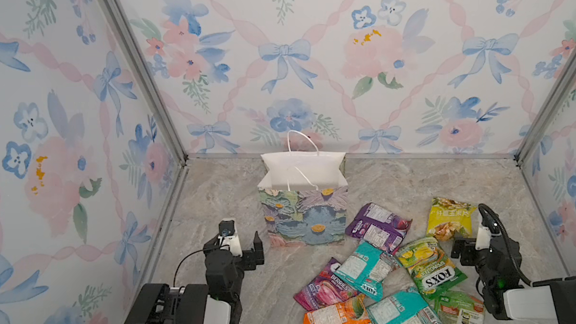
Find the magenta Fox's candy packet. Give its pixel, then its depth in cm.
(327, 288), 89.6 cm
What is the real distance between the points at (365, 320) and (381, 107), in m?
0.642
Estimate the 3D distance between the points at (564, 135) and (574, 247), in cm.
33.1
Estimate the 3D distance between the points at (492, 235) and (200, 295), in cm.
74.6
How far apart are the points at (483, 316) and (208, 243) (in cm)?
69.2
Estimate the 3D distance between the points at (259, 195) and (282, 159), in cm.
11.6
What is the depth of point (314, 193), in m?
0.803
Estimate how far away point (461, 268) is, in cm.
96.4
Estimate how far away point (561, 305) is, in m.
0.511
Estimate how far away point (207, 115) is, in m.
1.138
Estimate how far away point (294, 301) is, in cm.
90.7
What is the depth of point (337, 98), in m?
1.094
